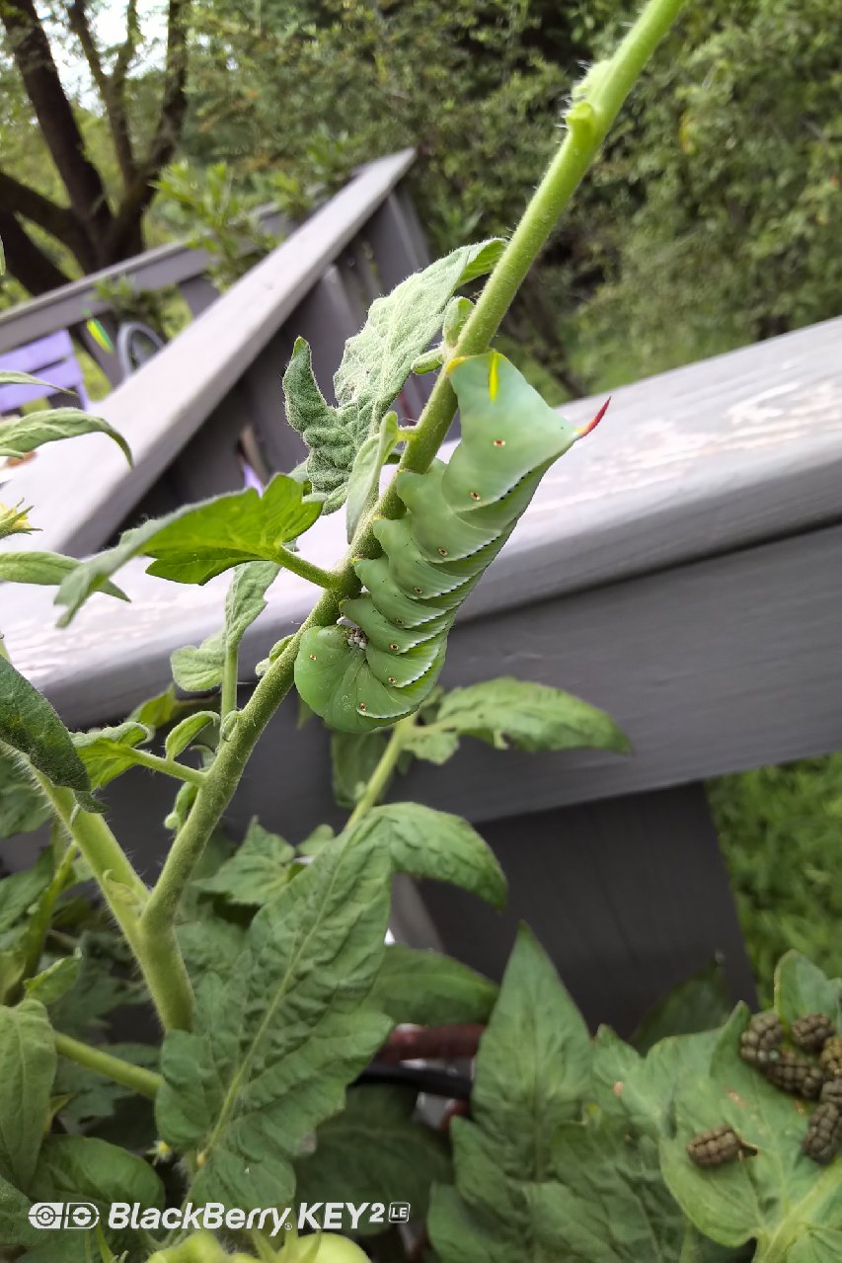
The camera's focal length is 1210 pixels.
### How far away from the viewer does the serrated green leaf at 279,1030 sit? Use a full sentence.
The z-distance from the camera to the serrated green leaf at 279,1030 is 0.221 meters.

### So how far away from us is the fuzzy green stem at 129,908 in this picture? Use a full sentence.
From the lens, the fuzzy green stem at 129,908 is about 0.216 meters away.

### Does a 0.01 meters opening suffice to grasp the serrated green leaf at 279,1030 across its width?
No

